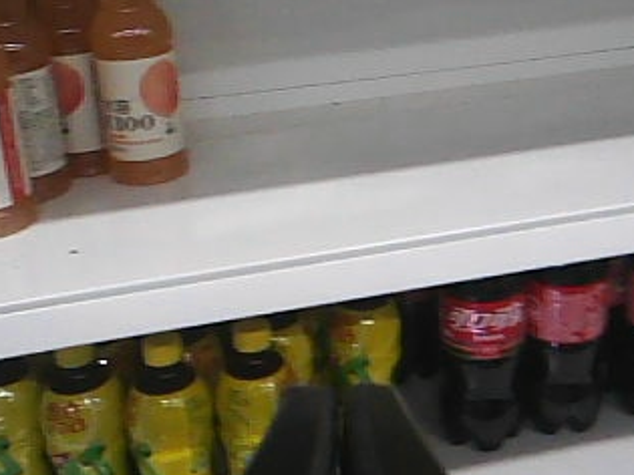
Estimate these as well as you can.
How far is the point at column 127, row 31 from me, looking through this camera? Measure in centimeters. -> Roughly 76.2 centimeters from the viewpoint.
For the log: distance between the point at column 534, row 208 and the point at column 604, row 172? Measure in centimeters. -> Roughly 8.8 centimeters.
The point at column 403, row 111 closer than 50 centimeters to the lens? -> No.
